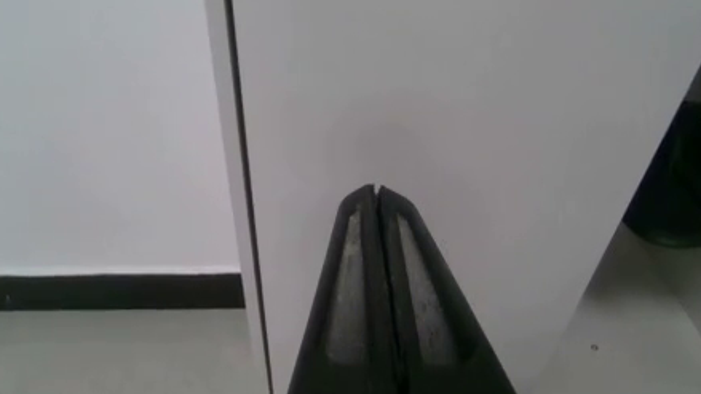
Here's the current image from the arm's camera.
- Quick one: depth of point x=443, y=59? No need to be exact. Write numbers in words.
- two hundred forty-eight millimetres
- Tell me the distance from the viewpoint to point x=67, y=102. No need to be exact. Write numbers in words.
- five hundred thirty-two millimetres
- What's the camera's distance to point x=310, y=7? No need to be exact. Write numbers in words.
- two hundred twenty-six millimetres
- Depth check: which is nearer the camera, point x=184, y=370 or point x=436, y=83?
- point x=436, y=83
- How much more depth does point x=85, y=252 have than point x=348, y=141? No need to be exact. Write numbers in words.
- three hundred ninety millimetres
- Point x=443, y=59 to point x=310, y=7, how far? No need to be exact. Write numbers in words.
- sixty-six millimetres
- In three-dimensional space, how far apart are point x=85, y=252 and point x=184, y=370? No need to be exact. Write numbers in words.
- one hundred ninety-eight millimetres
- Report the point-to-point distance between point x=436, y=83 and point x=67, y=102. No need to be exact. Write numbers in words.
- four hundred thirty-three millimetres
